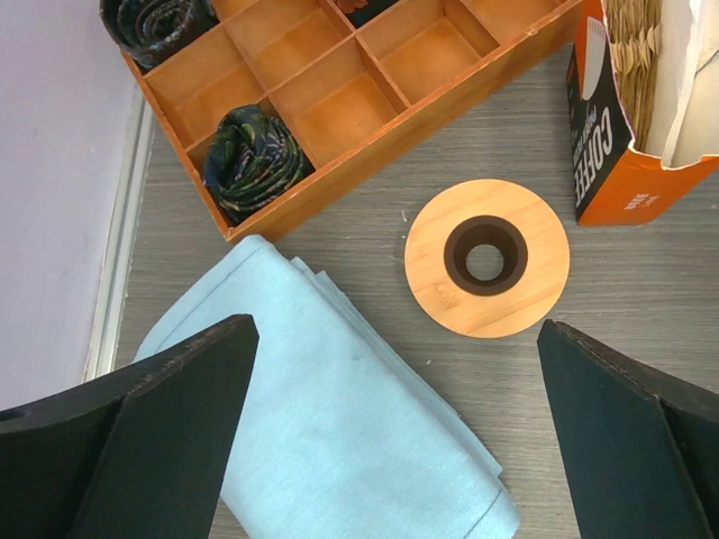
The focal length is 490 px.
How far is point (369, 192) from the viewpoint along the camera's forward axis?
40.9 cm

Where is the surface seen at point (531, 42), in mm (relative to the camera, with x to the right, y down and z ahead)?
(134, -176, 365)

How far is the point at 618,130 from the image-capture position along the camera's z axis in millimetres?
248

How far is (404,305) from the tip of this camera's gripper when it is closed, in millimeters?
234

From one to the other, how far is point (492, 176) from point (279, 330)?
0.675 ft

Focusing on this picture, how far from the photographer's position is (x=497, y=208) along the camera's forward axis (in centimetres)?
35.4

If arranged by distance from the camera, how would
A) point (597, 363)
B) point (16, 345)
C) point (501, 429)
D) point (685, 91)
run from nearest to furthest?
point (597, 363) → point (685, 91) → point (501, 429) → point (16, 345)

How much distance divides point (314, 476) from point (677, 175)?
0.28m

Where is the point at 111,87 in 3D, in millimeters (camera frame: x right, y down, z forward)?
(-244, -181, 503)

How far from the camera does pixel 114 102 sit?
50.7cm

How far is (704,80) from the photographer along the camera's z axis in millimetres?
241

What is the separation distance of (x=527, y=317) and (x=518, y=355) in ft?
0.12

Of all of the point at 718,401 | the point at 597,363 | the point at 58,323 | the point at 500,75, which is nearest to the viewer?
the point at 718,401

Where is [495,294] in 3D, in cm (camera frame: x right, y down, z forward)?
(9.8, 1.8, 34.1)

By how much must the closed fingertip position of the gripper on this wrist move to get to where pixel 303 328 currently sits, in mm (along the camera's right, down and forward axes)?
(-48, 22, 190)

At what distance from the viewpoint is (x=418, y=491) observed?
302 mm

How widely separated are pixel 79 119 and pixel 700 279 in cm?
54.3

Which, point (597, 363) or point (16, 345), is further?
point (16, 345)

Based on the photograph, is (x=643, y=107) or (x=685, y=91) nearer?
(x=685, y=91)

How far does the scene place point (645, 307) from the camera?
0.34 meters

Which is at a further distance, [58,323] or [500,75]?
[58,323]

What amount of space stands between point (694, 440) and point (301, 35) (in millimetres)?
466

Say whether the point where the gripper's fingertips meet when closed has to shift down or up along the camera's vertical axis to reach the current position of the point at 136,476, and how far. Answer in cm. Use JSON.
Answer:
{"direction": "down", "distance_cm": 1.8}

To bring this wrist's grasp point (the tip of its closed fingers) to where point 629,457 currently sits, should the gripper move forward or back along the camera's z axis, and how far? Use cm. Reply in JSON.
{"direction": "back", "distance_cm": 6.2}

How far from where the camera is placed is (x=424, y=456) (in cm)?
30.8

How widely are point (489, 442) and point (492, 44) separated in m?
0.30

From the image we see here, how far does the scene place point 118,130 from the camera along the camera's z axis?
515 mm
